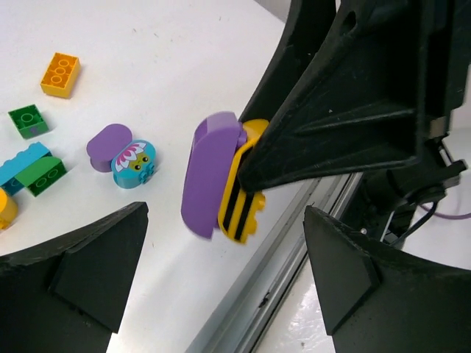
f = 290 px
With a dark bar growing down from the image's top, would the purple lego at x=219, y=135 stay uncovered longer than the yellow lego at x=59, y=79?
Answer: Yes.
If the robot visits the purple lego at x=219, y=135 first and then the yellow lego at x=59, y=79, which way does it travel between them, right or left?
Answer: Left.
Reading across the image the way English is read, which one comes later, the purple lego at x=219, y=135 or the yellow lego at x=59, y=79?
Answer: The purple lego.
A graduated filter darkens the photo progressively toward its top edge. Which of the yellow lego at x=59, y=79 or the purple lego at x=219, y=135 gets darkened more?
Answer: The yellow lego.
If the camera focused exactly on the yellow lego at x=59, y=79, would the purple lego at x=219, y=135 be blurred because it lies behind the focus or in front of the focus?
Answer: In front of the focus.
